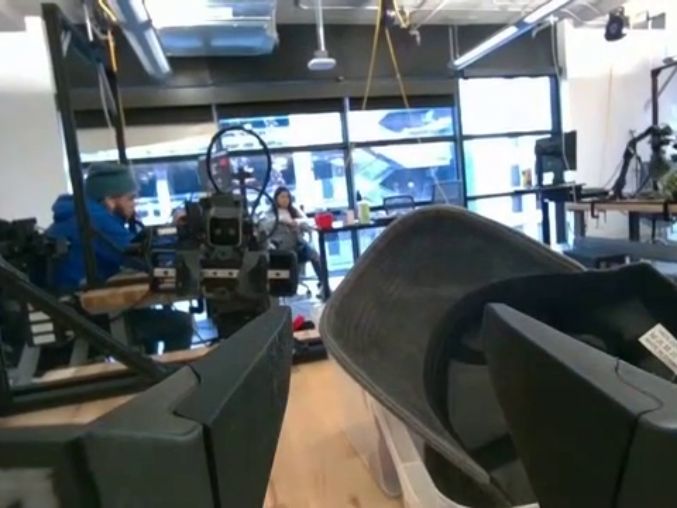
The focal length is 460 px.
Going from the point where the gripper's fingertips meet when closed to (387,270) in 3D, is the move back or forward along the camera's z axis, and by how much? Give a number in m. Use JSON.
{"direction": "forward", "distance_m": 0.220}

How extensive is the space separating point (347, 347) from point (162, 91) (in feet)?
15.79

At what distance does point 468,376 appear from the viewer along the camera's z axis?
1.033 ft

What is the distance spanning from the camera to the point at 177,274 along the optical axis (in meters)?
0.58

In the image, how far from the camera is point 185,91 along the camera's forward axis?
451.0cm

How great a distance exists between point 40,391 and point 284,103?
4.32 m

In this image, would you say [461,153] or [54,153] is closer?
[54,153]

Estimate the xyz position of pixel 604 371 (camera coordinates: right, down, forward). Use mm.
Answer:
(41, 18, 68)

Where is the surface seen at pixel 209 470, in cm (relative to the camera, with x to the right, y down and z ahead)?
(-1.7, 2.9, 6.1)

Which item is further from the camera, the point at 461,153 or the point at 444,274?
the point at 461,153

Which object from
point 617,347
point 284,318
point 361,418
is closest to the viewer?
point 284,318

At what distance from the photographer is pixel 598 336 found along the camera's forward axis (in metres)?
0.32

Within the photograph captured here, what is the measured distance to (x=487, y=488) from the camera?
24.1 centimetres

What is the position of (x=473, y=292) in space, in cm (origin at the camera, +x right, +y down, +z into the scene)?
(9.5, 2.7, 32.1)

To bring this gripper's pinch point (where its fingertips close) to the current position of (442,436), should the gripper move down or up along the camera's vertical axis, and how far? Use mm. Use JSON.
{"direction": "down", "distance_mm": 83}

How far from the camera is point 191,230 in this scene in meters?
0.62

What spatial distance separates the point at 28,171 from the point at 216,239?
13.071 ft

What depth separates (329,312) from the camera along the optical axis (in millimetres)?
303

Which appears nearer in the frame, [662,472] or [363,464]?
[662,472]

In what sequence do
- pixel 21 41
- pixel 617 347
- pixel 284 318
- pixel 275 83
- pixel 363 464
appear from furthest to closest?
pixel 275 83, pixel 21 41, pixel 363 464, pixel 617 347, pixel 284 318

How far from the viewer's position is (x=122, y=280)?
1.84 metres

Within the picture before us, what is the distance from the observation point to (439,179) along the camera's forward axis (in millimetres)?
4946

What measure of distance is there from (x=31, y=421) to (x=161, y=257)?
1.046 ft

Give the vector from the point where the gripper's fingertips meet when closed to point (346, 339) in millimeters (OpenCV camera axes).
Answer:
(-9, 35, 181)

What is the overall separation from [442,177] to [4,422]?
4.70m

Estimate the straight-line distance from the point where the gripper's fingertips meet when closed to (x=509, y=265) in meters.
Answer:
0.23

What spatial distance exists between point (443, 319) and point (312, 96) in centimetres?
470.8
